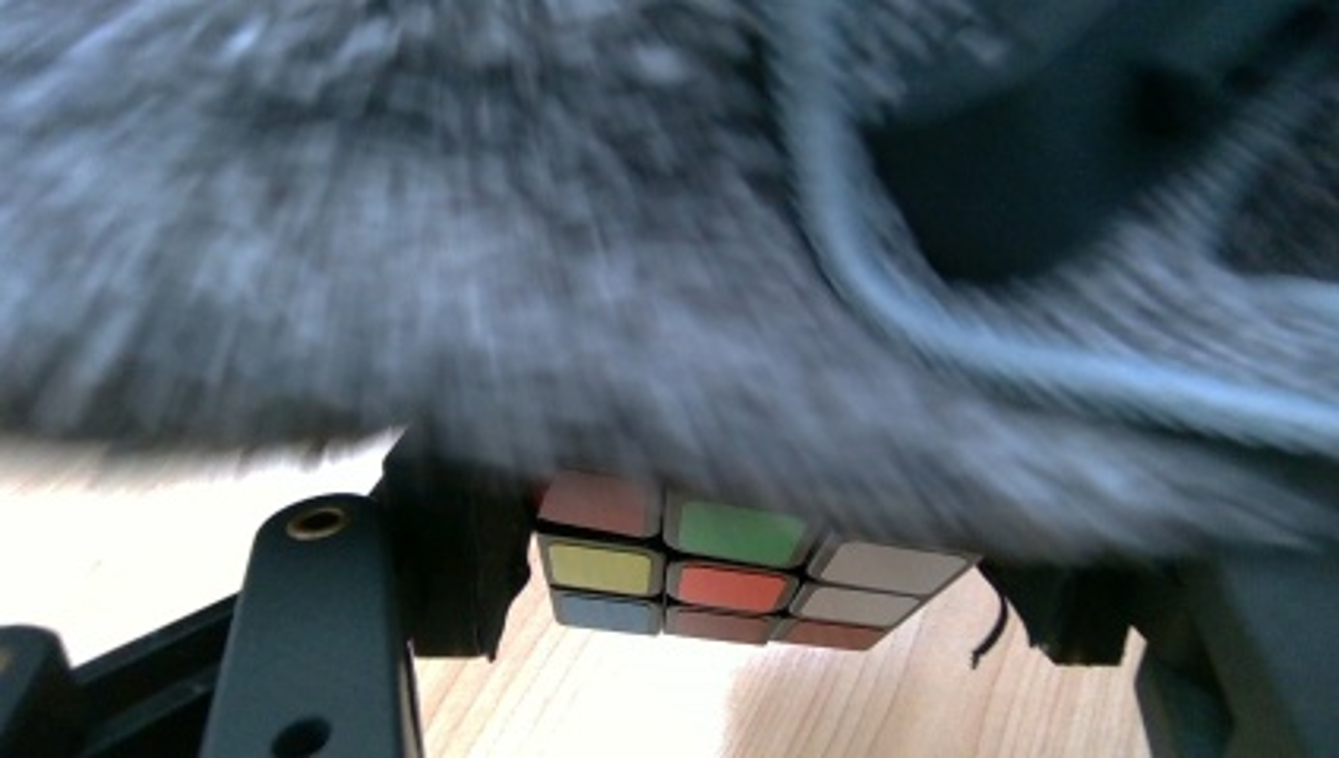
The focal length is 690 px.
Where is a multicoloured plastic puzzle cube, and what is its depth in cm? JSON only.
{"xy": [734, 570], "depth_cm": 9.9}
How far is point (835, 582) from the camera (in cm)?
9.8
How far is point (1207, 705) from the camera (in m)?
0.06
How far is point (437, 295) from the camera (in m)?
0.06
